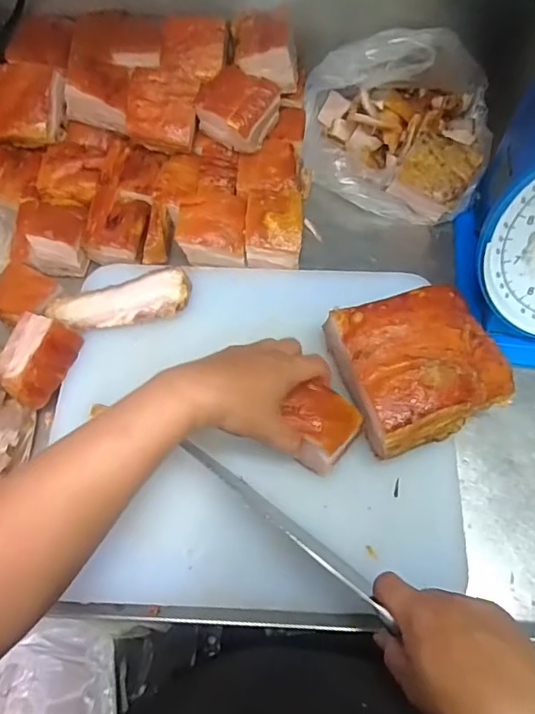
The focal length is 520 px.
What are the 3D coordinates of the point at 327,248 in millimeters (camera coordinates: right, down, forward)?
(74, -132, 633)

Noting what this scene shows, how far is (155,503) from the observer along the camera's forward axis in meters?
0.471

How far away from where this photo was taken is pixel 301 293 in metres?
0.578

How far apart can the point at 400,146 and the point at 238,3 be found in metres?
0.269

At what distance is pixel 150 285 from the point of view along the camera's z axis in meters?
0.546

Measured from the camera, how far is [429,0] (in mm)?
642

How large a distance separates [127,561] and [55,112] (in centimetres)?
51.5

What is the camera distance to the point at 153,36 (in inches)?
24.38

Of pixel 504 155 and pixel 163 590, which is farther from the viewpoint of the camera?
pixel 504 155

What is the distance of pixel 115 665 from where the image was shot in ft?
2.165

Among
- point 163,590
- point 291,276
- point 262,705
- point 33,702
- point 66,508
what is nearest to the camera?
point 262,705

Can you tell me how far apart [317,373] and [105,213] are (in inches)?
12.57

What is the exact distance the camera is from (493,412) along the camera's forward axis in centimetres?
54.6

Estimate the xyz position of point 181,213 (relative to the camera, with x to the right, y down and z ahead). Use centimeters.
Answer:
(-9.8, -16.3, 59.0)

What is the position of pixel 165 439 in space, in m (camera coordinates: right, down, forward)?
(-0.072, 0.058, 0.366)

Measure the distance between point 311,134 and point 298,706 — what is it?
24.61 inches

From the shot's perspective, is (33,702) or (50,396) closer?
(50,396)

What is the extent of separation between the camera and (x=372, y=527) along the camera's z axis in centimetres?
47.4

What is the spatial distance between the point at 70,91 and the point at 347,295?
15.02 inches

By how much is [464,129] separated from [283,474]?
0.516m

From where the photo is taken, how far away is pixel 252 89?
588 millimetres

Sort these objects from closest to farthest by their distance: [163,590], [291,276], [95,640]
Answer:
[163,590]
[291,276]
[95,640]
